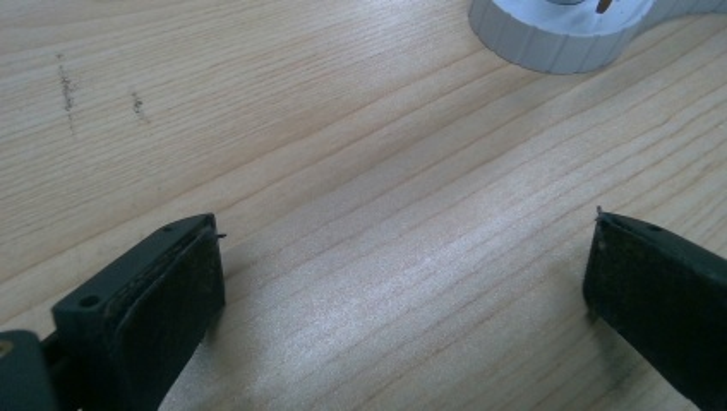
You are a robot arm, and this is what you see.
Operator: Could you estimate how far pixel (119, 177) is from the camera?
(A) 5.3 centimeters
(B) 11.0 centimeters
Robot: B
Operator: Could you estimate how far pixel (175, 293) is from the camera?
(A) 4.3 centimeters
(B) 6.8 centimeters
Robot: B
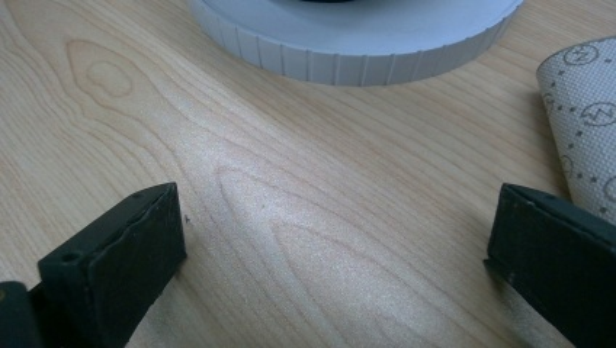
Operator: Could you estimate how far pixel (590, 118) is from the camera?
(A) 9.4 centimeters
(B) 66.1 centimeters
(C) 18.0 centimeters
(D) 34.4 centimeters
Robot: A
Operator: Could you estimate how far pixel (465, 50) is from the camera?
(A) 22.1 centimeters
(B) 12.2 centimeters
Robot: B
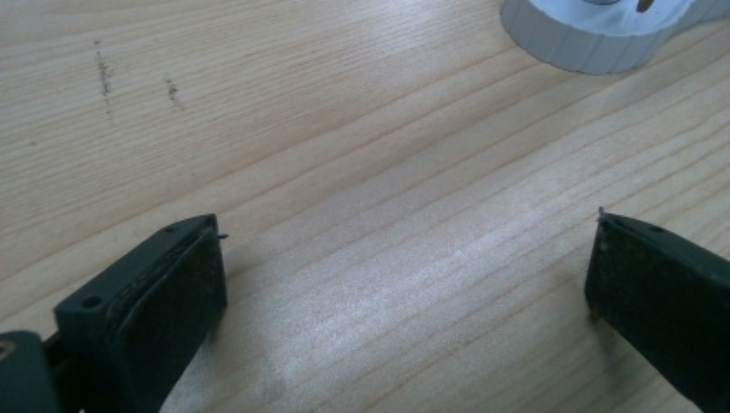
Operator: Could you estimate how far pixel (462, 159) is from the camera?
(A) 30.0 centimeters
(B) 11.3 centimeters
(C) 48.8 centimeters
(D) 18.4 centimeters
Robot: B
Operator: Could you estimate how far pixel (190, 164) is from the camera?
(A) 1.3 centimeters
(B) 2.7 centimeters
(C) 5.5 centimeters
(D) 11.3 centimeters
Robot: D
